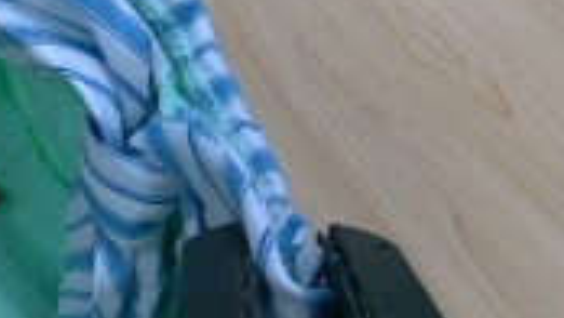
[INFO] depth at pixel x=34, y=222: 193 mm
[INFO] additional distance pixel x=471, y=141 beyond pixel x=118, y=163: 161 mm
[INFO] depth diff pixel x=345, y=180 - pixel x=286, y=225: 142 mm
[INFO] camera range to pixel x=37, y=53: 94 mm
[INFO] measured depth of pixel x=66, y=4: 95 mm
